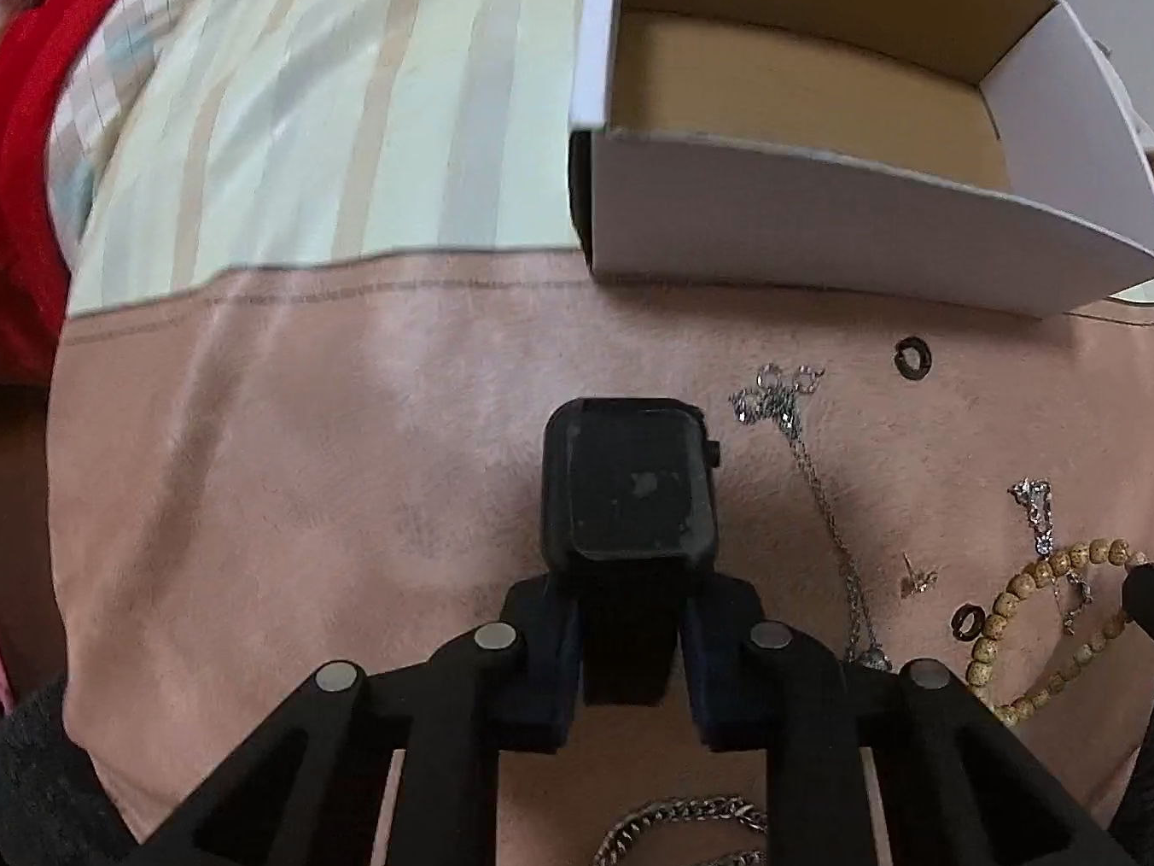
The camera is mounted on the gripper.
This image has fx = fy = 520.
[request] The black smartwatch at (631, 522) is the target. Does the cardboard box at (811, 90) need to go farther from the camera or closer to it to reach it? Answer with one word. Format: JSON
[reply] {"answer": "closer"}
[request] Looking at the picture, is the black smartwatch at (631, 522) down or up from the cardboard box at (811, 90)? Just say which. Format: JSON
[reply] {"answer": "down"}
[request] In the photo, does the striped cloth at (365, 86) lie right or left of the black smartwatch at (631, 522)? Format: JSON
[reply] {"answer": "left"}
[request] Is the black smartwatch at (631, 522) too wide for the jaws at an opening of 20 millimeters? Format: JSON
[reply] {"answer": true}
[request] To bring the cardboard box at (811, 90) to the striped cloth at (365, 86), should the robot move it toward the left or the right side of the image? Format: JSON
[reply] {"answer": "left"}
